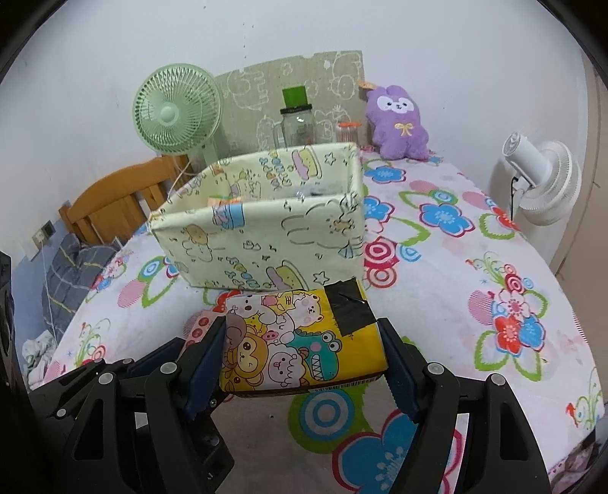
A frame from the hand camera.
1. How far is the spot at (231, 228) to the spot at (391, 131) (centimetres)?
~44.5 cm.
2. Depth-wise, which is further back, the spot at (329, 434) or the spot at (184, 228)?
The spot at (184, 228).
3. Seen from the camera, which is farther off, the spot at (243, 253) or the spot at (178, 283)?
The spot at (178, 283).
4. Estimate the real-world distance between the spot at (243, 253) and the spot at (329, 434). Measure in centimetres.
~15.7 cm.
